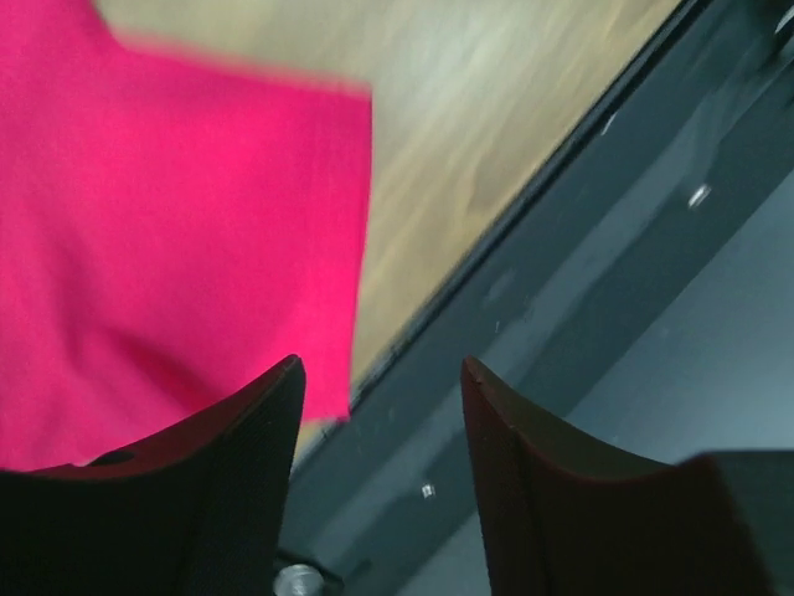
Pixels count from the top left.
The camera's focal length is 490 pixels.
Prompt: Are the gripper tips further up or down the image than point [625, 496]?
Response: up

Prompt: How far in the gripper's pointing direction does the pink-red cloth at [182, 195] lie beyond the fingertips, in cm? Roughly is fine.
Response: 8 cm

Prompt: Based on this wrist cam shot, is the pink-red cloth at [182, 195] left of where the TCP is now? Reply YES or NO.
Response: YES

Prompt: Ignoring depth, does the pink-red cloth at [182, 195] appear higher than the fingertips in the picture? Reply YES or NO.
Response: YES

